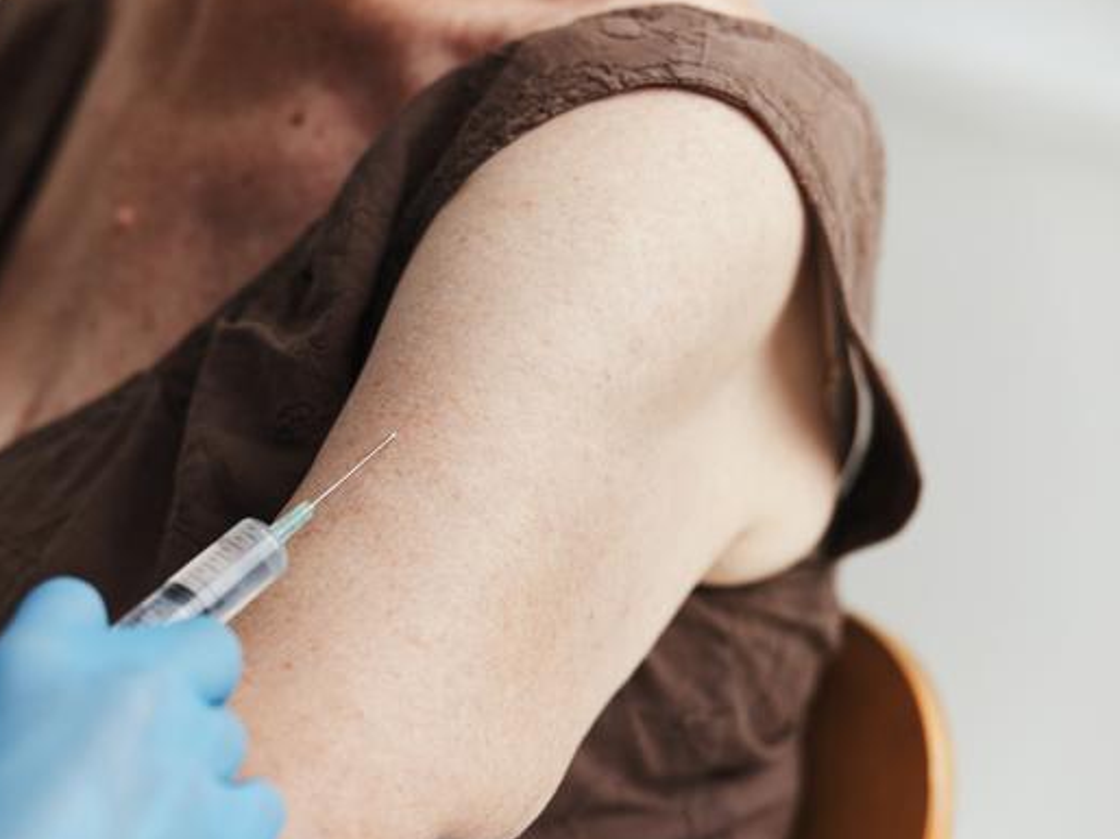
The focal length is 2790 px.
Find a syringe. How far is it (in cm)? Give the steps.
Position in the image: (234, 565)
Opposite edges: (123, 626), (395, 439)
Apparent size = sqrt((395 - 123)**2 + (626 - 439)**2) = 330 px
Physical size ~ 9.7 cm
Depth = focal length * physical size / apparent size = 2790 * 9.7 / 330 = 82.0 cm
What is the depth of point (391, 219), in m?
0.94
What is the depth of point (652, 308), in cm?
85.8
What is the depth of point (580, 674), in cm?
86.3
